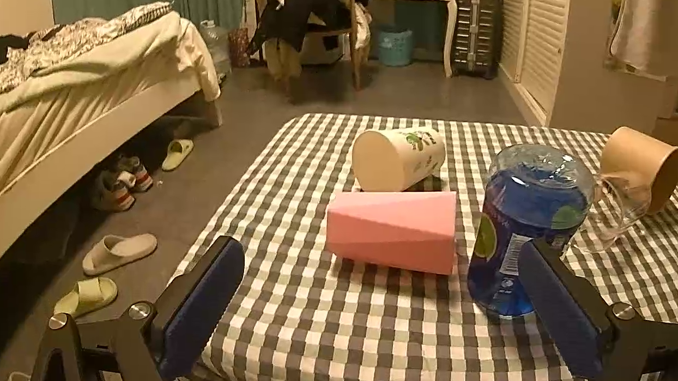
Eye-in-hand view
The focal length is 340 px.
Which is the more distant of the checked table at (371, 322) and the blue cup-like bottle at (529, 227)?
The checked table
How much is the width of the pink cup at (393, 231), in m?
0.056 metres
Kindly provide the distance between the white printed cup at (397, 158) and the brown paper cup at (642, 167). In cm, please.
27.1 centimetres
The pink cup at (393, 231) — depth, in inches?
9.0 inches
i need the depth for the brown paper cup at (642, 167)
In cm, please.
28.2 centimetres
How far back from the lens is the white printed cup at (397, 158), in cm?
30.2 centimetres
